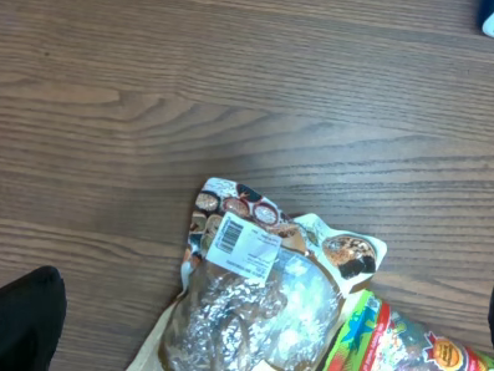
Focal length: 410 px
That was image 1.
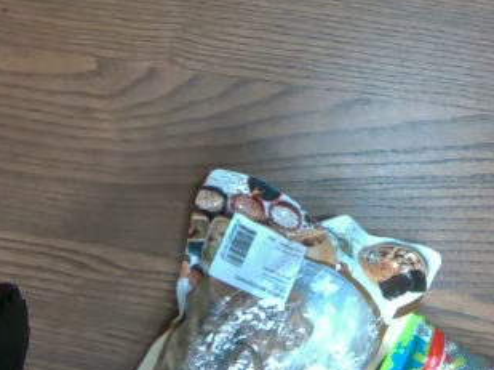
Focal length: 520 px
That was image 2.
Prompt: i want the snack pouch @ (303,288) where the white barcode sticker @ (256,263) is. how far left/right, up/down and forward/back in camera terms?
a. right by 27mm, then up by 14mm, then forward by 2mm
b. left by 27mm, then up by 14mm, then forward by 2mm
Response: b

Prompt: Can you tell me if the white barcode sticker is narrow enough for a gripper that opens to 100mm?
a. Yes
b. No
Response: a

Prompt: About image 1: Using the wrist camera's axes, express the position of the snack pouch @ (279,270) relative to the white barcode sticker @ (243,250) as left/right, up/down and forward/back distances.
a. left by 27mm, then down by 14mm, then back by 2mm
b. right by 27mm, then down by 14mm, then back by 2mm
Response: b

